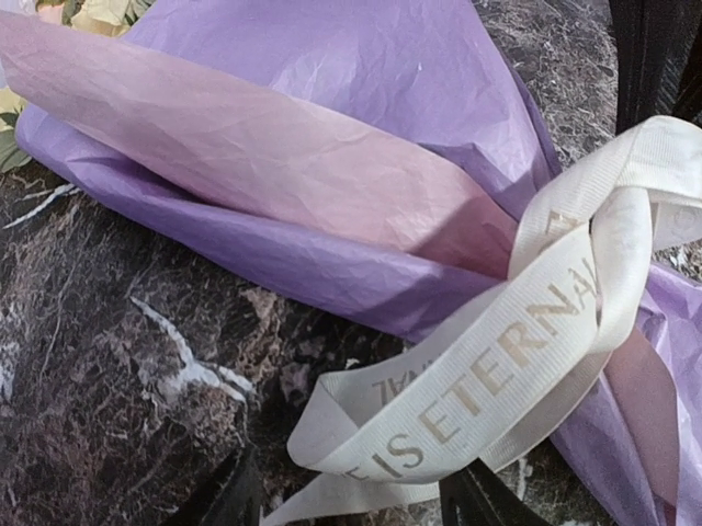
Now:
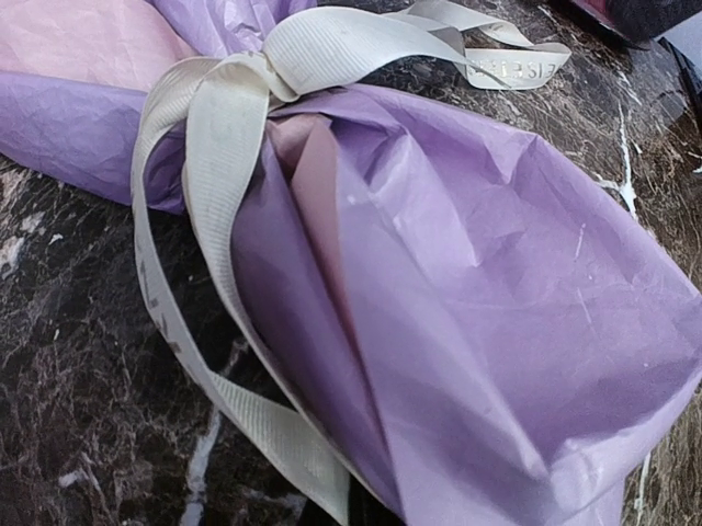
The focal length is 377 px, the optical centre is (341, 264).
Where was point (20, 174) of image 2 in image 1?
[272, 293]
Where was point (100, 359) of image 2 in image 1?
hidden
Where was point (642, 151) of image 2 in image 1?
out of view
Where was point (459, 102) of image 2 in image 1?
hidden
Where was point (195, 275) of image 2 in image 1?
hidden
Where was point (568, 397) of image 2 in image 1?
out of view
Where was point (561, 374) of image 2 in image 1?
out of view
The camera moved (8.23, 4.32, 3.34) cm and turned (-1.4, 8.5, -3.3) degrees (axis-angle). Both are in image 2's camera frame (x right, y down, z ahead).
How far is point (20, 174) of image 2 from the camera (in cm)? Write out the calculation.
In image 1: (272, 293)
Lens distortion: too large to triangulate
Estimated depth ≈ 11.4 cm
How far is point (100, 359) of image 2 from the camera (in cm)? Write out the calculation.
In image 1: hidden, so can't triangulate
Estimated depth ≈ 9.6 cm
